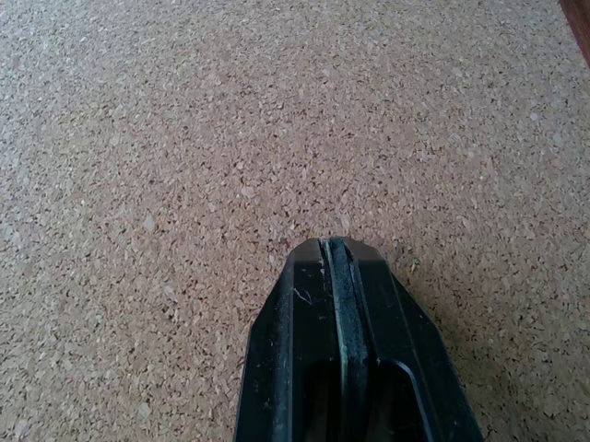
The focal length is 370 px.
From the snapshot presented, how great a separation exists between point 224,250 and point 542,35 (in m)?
0.141

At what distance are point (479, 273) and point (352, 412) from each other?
0.061 meters

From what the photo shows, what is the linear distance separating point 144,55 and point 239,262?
0.331 ft

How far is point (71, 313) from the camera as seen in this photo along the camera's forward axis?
0.106m

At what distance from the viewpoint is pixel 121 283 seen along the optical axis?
0.357 ft

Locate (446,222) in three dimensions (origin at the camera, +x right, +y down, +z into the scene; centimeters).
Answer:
(4.5, 0.0, 10.9)

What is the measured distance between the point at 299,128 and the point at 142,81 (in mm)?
68

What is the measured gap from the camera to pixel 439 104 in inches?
4.96

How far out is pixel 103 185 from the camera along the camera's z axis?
12.4cm

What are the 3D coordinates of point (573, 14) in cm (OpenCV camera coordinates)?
(10.5, -7.9, 13.6)

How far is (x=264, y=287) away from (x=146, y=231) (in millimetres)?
43

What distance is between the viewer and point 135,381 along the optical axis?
3.83 inches

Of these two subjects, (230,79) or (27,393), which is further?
(230,79)

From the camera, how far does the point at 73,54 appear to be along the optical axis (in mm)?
152

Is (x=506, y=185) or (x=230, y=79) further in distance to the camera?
(x=230, y=79)

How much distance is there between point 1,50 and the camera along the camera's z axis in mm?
157

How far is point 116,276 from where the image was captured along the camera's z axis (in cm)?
11.0

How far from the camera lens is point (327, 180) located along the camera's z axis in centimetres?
11.7

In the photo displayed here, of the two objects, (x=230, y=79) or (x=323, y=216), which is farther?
(x=230, y=79)

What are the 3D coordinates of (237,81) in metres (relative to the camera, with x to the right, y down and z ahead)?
(-0.022, -0.054, 0.138)

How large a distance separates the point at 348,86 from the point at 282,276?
0.082 meters
